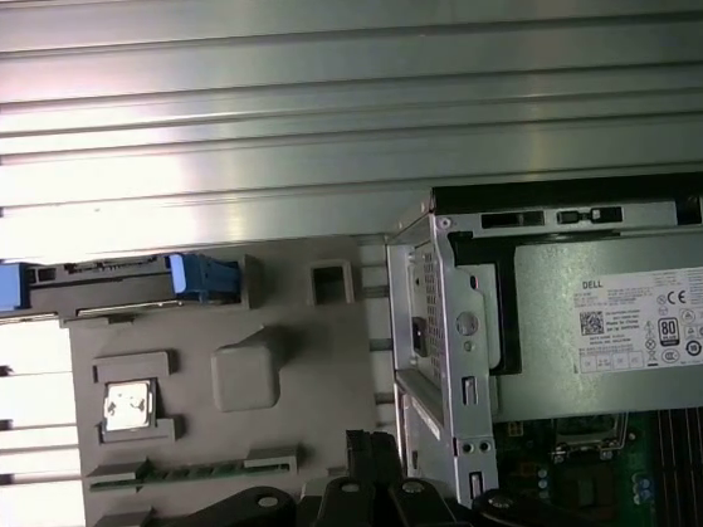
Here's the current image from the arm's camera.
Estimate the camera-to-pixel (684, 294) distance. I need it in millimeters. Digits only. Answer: 222
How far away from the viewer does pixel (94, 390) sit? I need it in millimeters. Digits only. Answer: 354
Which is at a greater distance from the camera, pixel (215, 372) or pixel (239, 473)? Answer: pixel (239, 473)
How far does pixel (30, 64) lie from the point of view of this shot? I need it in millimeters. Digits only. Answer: 372
